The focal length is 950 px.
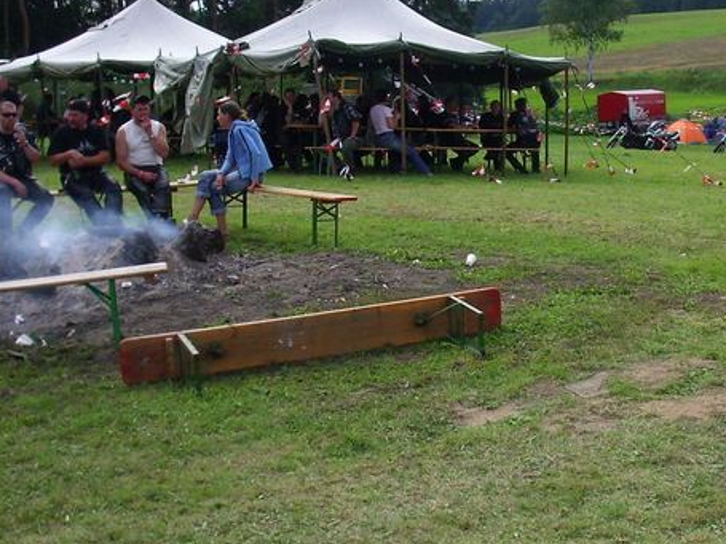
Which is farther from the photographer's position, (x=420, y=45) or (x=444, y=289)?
(x=420, y=45)

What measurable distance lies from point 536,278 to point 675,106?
3714 centimetres

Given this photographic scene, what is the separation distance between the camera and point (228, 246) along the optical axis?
29.6ft

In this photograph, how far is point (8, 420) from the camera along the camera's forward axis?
4.95m

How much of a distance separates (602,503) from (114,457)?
2179mm

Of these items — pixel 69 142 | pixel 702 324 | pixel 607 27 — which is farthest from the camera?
pixel 607 27

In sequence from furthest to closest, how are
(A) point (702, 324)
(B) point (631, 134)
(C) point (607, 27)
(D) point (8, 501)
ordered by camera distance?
(C) point (607, 27) > (B) point (631, 134) > (A) point (702, 324) > (D) point (8, 501)

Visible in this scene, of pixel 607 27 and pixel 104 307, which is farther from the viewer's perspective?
pixel 607 27

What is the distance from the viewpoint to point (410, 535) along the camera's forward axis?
3.65 metres

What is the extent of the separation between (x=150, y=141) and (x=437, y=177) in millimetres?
7882

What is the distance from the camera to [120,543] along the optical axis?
3681 millimetres

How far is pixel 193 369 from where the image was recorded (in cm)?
526

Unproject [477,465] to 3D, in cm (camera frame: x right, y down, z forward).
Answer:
(51, 86, 427)

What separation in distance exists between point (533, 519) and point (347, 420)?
134 cm

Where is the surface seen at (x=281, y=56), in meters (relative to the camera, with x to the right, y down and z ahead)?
(-1.37, -3.64, 16.02)

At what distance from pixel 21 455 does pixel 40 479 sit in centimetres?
32

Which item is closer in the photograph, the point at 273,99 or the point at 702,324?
the point at 702,324

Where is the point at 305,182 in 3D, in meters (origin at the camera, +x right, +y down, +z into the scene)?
(-0.90, -1.43, 15.17)

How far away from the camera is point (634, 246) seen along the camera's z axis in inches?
356

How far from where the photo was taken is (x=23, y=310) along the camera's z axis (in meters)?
6.77

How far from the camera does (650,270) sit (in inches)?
312

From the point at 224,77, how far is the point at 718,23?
66.7m

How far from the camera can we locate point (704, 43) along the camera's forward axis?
63.2 metres
